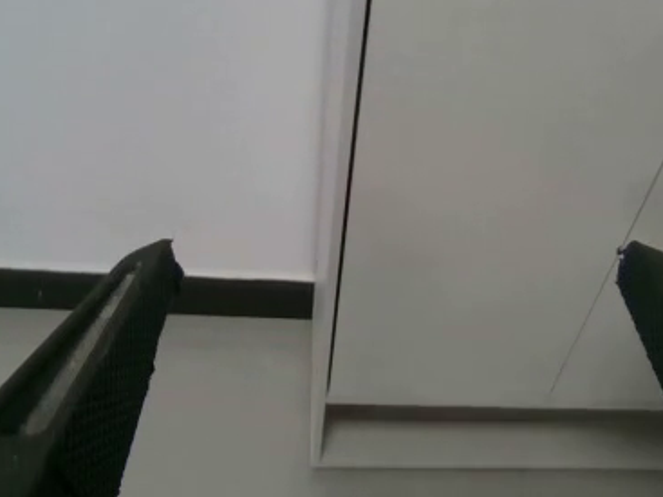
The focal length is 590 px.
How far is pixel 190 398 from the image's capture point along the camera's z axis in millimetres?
756

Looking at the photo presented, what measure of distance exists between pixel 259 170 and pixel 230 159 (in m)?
0.038

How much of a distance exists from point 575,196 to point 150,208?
528 mm

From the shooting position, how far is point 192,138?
2.361 feet

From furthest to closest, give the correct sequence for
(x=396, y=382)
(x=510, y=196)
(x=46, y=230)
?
1. (x=46, y=230)
2. (x=396, y=382)
3. (x=510, y=196)

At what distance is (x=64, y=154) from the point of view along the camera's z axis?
28.57 inches

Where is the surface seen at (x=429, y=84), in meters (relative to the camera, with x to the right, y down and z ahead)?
(0.067, -0.113, 0.405)

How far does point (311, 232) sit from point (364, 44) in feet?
1.398

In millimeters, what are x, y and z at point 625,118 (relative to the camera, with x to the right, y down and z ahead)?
(218, -97, 429)

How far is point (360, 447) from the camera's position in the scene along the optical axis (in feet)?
2.327

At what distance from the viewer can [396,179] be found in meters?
0.447

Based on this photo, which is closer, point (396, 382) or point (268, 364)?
point (396, 382)

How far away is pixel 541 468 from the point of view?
28.18 inches

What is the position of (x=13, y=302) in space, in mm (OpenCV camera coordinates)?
(-447, 77, 827)

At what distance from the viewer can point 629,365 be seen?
0.596 metres

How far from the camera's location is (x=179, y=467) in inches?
27.07

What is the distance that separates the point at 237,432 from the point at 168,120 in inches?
15.37

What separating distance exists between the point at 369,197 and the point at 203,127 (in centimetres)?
33.2

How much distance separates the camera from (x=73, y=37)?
25.73 inches

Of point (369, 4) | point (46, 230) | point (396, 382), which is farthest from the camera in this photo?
point (46, 230)

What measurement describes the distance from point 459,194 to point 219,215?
40.5cm

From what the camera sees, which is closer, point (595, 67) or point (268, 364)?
point (595, 67)
